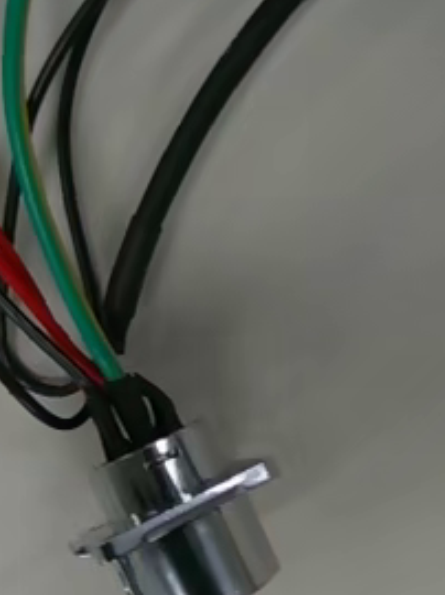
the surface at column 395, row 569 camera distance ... 0.17 m
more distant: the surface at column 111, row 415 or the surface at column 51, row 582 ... the surface at column 51, row 582
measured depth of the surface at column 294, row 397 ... 0.16 m
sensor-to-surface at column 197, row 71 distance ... 0.15 m
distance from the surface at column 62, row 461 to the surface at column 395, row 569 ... 0.07 m
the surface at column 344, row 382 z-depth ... 0.16 m
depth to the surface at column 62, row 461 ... 0.16 m
